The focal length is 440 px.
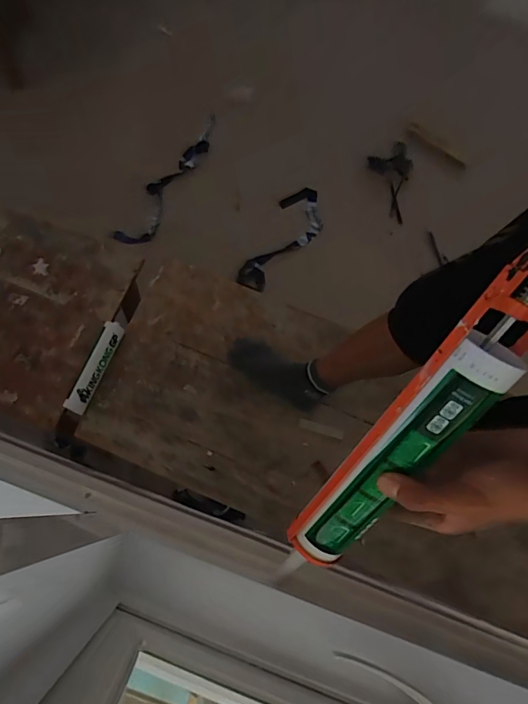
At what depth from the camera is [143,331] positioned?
97.2 centimetres

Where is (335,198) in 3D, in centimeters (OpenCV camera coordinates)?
(25.8, -58.7, 192.9)

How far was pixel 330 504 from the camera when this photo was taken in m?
0.35

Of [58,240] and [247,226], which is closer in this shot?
[58,240]

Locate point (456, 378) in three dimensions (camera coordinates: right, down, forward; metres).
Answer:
(0.117, 0.022, 0.299)

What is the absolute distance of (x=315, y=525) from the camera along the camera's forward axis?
363mm

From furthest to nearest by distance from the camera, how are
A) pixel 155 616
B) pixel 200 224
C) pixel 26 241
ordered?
pixel 200 224
pixel 26 241
pixel 155 616

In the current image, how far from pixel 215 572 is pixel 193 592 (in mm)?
27

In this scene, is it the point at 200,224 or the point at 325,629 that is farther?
the point at 200,224

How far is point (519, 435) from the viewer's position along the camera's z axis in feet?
1.10

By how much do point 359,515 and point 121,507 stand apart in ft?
0.79

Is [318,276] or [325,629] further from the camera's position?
[318,276]

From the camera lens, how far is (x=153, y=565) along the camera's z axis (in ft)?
1.21

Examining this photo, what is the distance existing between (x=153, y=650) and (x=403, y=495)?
22.7cm

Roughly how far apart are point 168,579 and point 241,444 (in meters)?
0.56

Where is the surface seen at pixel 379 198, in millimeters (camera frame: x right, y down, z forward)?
(434, -586, 1959)

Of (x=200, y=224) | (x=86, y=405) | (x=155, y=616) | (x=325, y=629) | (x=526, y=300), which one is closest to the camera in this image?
(x=526, y=300)

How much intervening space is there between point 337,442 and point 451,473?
2.157ft

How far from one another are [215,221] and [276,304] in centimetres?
42.2

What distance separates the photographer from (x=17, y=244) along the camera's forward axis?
97.9 centimetres

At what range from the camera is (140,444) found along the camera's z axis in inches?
35.17

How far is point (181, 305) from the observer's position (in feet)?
3.33

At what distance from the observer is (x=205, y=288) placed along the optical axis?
3.418 feet
